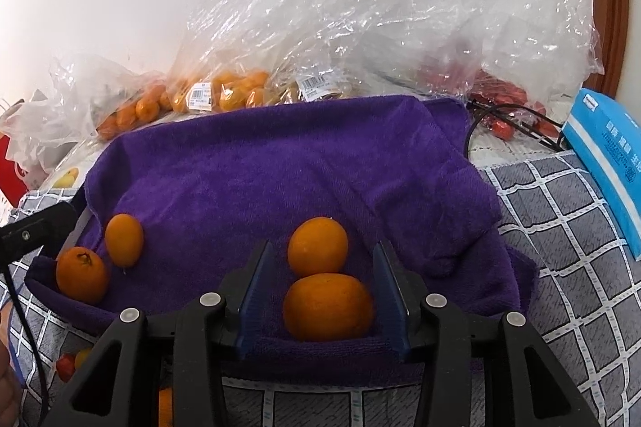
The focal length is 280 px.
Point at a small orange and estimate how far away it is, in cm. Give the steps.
Pixel: (318, 243)
Endpoints: (287, 250), (347, 242)
Apparent size = √((347 - 287)² + (250 - 242)²) = 61 px
True size ≈ 3.2 cm
Distance = focal length · true size / apparent size = 280 · 3.2 / 61 = 14.7 cm
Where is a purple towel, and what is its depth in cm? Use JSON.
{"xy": [209, 186], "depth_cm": 22.1}
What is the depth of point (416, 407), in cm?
8.8
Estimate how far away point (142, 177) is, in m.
0.245
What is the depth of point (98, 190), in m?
0.204
